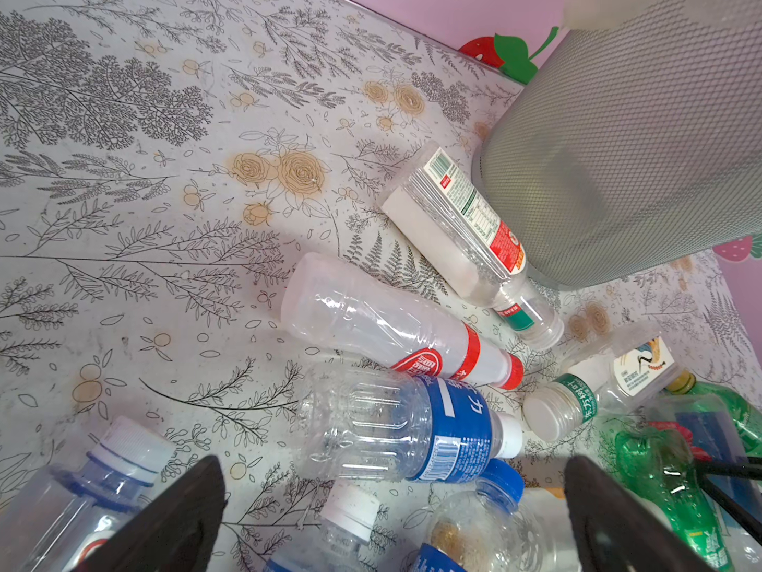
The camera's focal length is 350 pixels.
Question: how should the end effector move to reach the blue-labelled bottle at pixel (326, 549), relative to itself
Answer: Estimate: 39 millimeters to the left, 132 millimeters down and 52 millimeters forward.

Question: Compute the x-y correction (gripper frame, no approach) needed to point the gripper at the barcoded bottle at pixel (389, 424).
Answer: The alignment correction needed for the barcoded bottle at pixel (389, 424) in the gripper's frame is 3 millimeters to the left and 78 millimeters down.

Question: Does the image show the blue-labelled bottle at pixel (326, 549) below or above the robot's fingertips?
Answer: The blue-labelled bottle at pixel (326, 549) appears below the robot's fingertips in the image.

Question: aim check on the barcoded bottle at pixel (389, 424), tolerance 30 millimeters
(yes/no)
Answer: no

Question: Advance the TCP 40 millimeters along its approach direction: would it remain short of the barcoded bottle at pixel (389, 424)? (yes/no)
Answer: yes

